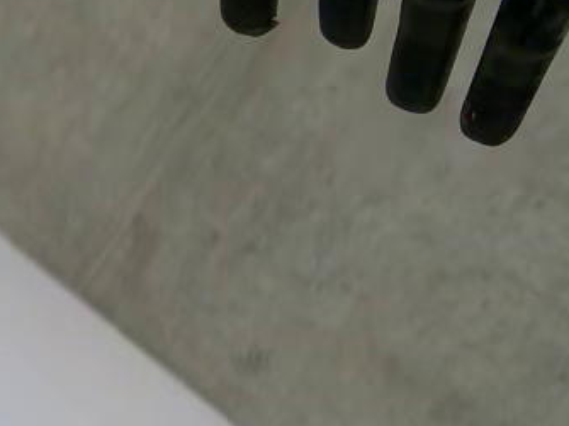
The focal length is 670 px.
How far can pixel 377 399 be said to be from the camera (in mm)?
682

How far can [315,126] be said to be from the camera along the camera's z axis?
69.4 centimetres

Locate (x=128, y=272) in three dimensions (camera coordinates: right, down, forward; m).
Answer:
(-0.175, 0.066, 0.735)

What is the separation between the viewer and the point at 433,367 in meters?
0.671

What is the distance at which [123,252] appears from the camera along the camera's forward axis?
736 mm

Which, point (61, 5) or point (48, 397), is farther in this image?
point (61, 5)

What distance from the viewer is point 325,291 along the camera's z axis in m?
0.692

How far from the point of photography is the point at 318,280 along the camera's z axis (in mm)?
694

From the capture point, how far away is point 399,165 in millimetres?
678

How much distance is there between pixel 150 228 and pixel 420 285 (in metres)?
0.292

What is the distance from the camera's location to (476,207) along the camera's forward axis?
664mm

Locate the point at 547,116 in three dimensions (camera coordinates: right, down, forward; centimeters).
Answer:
(24.2, -8.8, 65.2)

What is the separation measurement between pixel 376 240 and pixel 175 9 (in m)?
0.323

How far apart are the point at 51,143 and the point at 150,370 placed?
0.282 m

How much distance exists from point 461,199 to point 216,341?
290 mm

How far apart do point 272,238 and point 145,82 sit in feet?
0.721

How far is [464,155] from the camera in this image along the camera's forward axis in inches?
26.25

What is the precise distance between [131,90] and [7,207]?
0.671 ft

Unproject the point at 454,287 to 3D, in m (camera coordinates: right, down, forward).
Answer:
(0.165, 0.074, 0.668)
